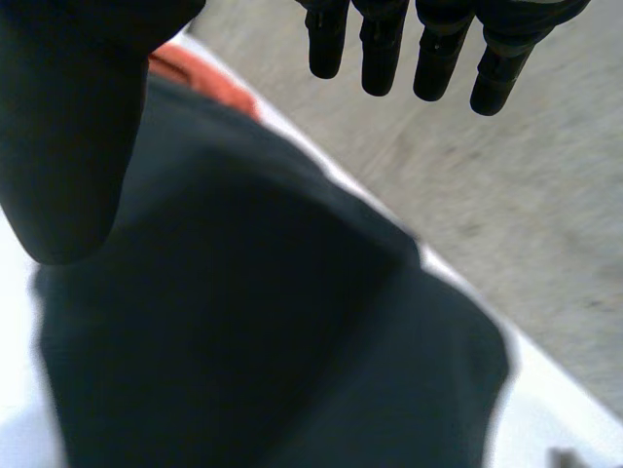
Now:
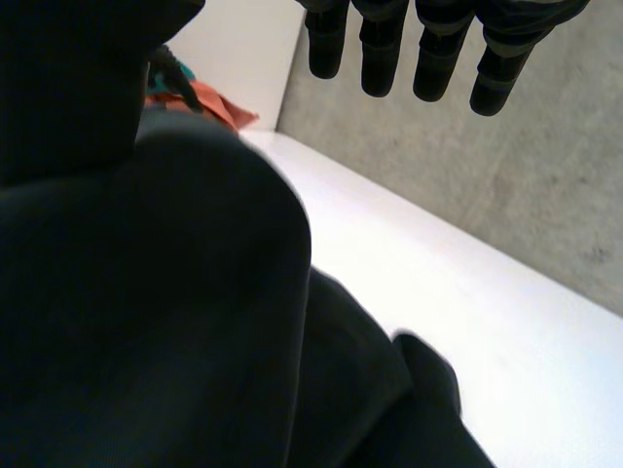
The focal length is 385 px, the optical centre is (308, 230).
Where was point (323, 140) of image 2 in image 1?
[238, 58]
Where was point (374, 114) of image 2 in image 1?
[297, 40]
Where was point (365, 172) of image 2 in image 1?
[275, 102]
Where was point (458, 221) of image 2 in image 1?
[356, 173]
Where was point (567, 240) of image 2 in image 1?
[448, 210]
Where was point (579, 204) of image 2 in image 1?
[467, 177]
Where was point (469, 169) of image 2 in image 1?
[378, 121]
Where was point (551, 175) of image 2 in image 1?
[450, 144]
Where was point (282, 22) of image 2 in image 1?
out of view
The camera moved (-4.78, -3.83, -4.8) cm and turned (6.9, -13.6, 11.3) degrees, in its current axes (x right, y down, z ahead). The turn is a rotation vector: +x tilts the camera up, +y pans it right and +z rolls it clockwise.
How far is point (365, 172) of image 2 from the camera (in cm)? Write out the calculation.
In image 1: (275, 102)
Lens distortion: small
Without the rotation = (275, 102) rotated by (-6.9, 13.6, -11.3) degrees = (347, 151)
Parallax in y = 151 − 172 = -21 px
Pixels from centre = 151 − 230 = -79 px
Depth = (focal length × move down − pixels from centre × move ahead) / parallax = (385 × (-3.83) − (-79) × (-4.8)) / (-21) = (-1474.55 − 379.2) / (-21) = -1853.75 / (-21) = 88.3 cm
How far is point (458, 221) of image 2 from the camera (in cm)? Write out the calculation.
In image 1: (356, 173)
Lens distortion: small
Without the rotation = (356, 173) rotated by (-6.9, 13.6, -11.3) degrees = (443, 200)
Parallax in y = 200 − 221 = -21 px
Pixels from centre = 200 − 230 = -30 px
Depth = (focal length × move down − pixels from centre × move ahead) / parallax = (385 × (-3.83) − (-30) × (-4.8)) / (-21) = (-1474.55 − 144) / (-21) = -1618.55 / (-21) = 77.1 cm
